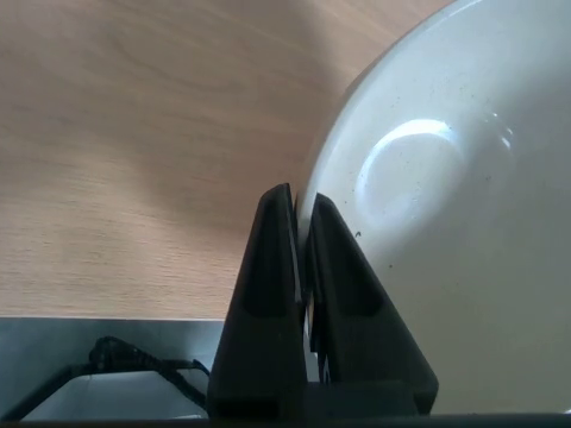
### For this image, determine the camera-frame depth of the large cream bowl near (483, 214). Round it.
approx. 17 cm

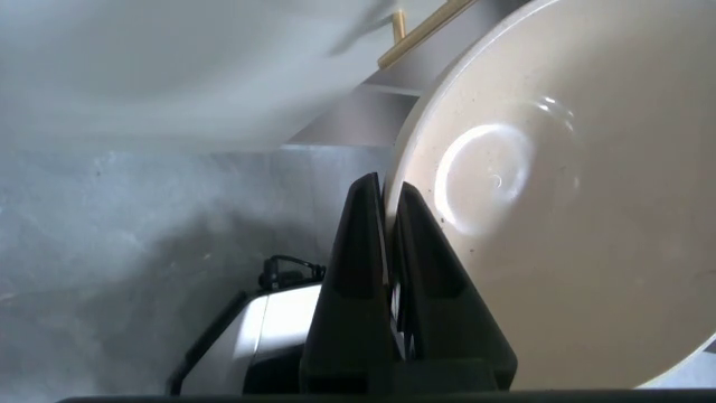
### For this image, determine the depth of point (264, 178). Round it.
approx. 80 cm

